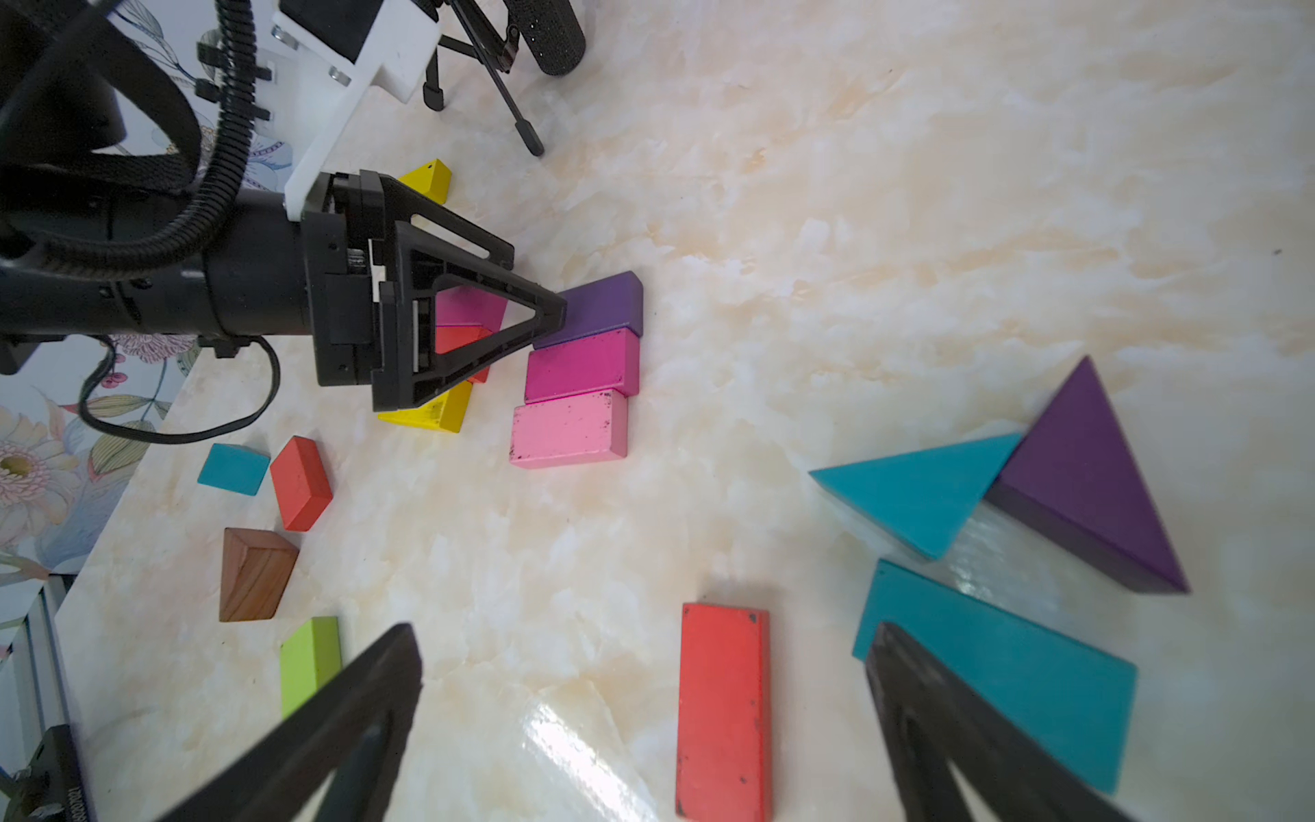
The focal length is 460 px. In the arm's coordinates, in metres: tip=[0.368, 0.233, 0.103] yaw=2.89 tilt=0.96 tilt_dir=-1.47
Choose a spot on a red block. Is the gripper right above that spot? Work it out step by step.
Red block: pixel (723, 738)
Going straight down, the gripper lands at: (743, 638)
Error right in the image: about -0.008 m
Error up in the image: about -0.028 m
Image right, in the arm's axes = (cos(yaw), sin(yaw)) = (cos(2.89), sin(2.89)) = (-0.969, 0.249)
Image up, in the arm's axes = (-sin(yaw), cos(yaw)) = (-0.249, -0.969)
Move = error right * image right + error up * image up = -0.008 * (-0.969, 0.249) + (-0.028) * (-0.249, -0.969) = (0.015, 0.025) m
Goal = tip + move = (0.368, 0.233) + (0.015, 0.025) = (0.383, 0.258) m
Distance to move = sqrt(0.015^2 + 0.025^2) = 0.029 m
Lined up (within 0.02 m)? 0.029 >= 0.02, so no
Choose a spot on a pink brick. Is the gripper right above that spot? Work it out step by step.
Pink brick: pixel (572, 429)
Going straight down, the gripper lands at: (743, 638)
Error right in the image: about -0.075 m
Error up in the image: about 0.081 m
Image right, in the arm's axes = (cos(yaw), sin(yaw)) = (cos(2.89), sin(2.89)) = (-0.969, 0.249)
Image up, in the arm's axes = (-sin(yaw), cos(yaw)) = (-0.249, -0.969)
Move = error right * image right + error up * image up = -0.075 * (-0.969, 0.249) + 0.081 * (-0.249, -0.969) = (0.053, -0.097) m
Goal = tip + move = (0.368, 0.233) + (0.053, -0.097) = (0.421, 0.136) m
Distance to move = sqrt(0.053^2 + (-0.097)^2) = 0.111 m
Lined up (within 0.02 m)? 0.111 >= 0.02, so no
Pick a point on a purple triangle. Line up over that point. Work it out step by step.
Purple triangle: pixel (1070, 486)
Going straight down, the gripper lands at: (743, 638)
Error right in the image: about 0.095 m
Error up in the image: about 0.036 m
Image right, in the arm's axes = (cos(yaw), sin(yaw)) = (cos(2.89), sin(2.89)) = (-0.969, 0.249)
Image up, in the arm's axes = (-sin(yaw), cos(yaw)) = (-0.249, -0.969)
Move = error right * image right + error up * image up = 0.095 * (-0.969, 0.249) + 0.036 * (-0.249, -0.969) = (-0.101, -0.011) m
Goal = tip + move = (0.368, 0.233) + (-0.101, -0.011) = (0.267, 0.222) m
Distance to move = sqrt((-0.101)^2 + (-0.011)^2) = 0.102 m
Already lined up (within 0.02 m)? 0.102 >= 0.02, so no
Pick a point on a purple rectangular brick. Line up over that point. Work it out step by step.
Purple rectangular brick: pixel (605, 303)
Going straight down, the gripper lands at: (743, 638)
Error right in the image: about -0.058 m
Error up in the image: about 0.141 m
Image right, in the arm's axes = (cos(yaw), sin(yaw)) = (cos(2.89), sin(2.89)) = (-0.969, 0.249)
Image up, in the arm's axes = (-sin(yaw), cos(yaw)) = (-0.249, -0.969)
Move = error right * image right + error up * image up = -0.058 * (-0.969, 0.249) + 0.141 * (-0.249, -0.969) = (0.021, -0.151) m
Goal = tip + move = (0.368, 0.233) + (0.021, -0.151) = (0.389, 0.082) m
Distance to move = sqrt(0.021^2 + (-0.151)^2) = 0.152 m
Already lined up (within 0.02 m)? 0.152 >= 0.02, so no
